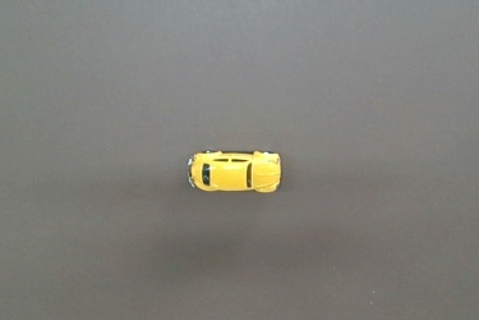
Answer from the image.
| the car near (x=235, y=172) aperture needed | 0.046 m |
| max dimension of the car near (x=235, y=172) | 0.107 m |
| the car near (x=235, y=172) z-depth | 0.569 m |
